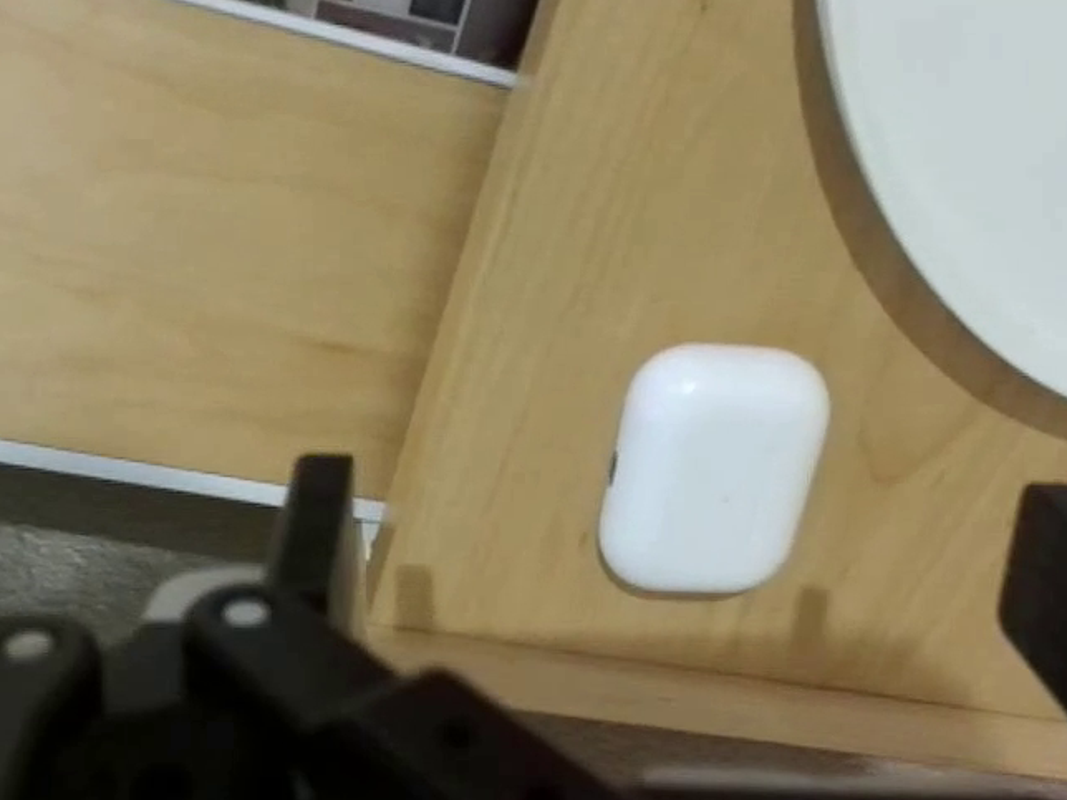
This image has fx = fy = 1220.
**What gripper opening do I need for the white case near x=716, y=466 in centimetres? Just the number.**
4.3

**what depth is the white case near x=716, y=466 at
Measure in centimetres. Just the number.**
25.6

